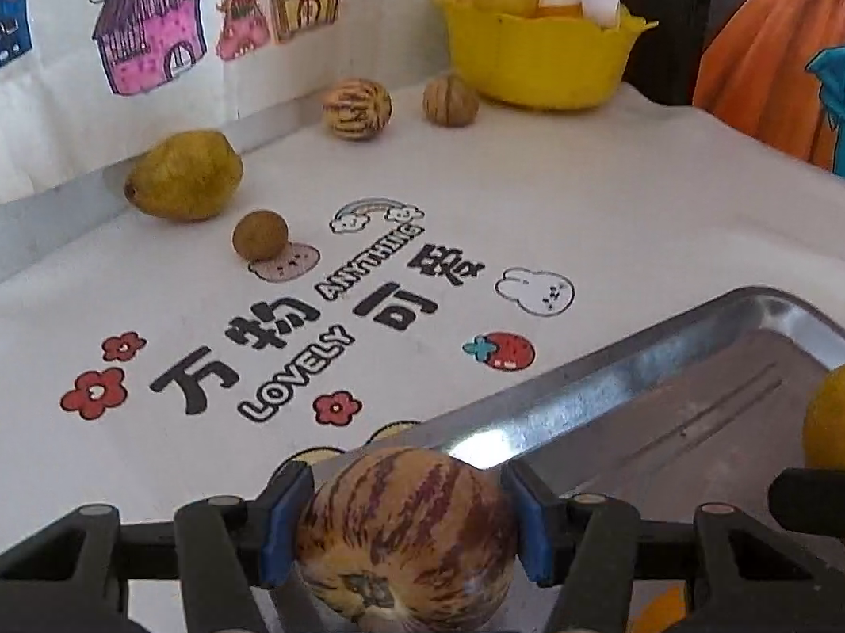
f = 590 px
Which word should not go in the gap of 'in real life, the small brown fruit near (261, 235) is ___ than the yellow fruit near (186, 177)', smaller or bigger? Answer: bigger
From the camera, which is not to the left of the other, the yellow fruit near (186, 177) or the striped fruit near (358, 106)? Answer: the striped fruit
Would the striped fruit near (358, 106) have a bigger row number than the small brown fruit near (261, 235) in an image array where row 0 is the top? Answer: no
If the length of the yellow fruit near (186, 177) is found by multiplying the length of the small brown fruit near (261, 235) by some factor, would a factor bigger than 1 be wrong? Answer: no
